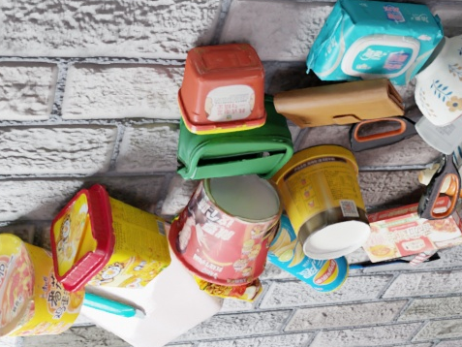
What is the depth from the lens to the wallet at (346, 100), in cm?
103.0
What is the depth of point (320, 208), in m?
1.12
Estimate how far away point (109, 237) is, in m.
1.08
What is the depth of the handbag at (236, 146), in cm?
106.6
